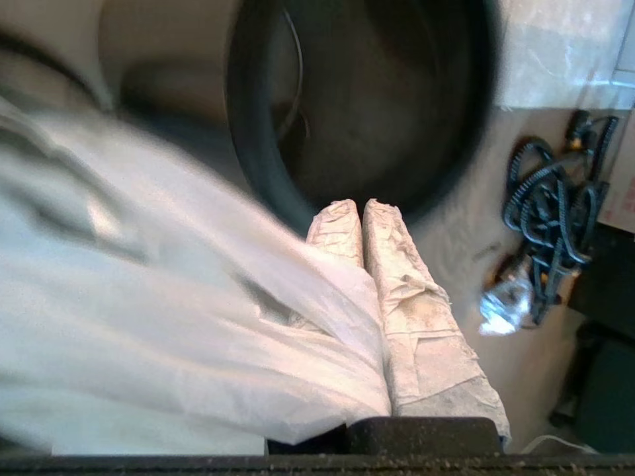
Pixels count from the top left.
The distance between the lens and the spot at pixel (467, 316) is 97.6 cm.
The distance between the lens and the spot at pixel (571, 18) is 83.6 cm.
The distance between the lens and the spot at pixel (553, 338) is 125.2 cm.
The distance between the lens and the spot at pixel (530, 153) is 87.8 cm.
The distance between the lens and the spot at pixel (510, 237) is 95.9 cm.
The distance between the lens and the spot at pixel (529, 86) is 83.1 cm.
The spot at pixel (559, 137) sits 92.9 cm from the camera.
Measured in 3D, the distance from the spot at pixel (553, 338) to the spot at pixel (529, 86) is 78.3 cm.
